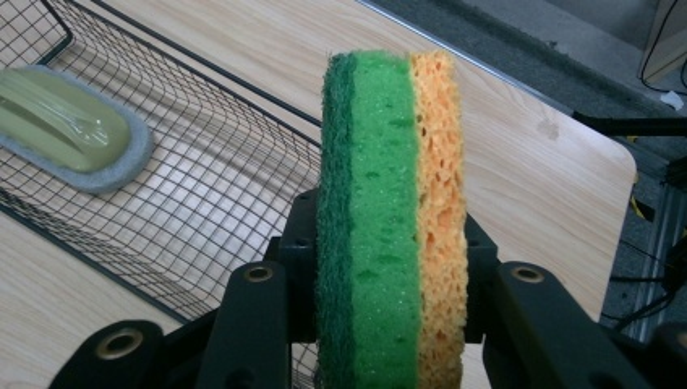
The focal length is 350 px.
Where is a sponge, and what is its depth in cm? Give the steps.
Pixel: (89, 141)
Opposite edges: (45, 169), (90, 90)
Apparent span = sqrt((90 - 45)^2 + (169 - 90)^2) = 91 px
Physical span ≈ 7.4 cm
Distance = focal length * physical span / apparent span = 350 * 7.4 / 91 = 28.5 cm
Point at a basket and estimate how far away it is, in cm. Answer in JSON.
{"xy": [167, 232], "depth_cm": 29.6}
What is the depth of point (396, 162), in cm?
6.4
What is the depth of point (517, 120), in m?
0.378
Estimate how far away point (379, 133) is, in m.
0.064
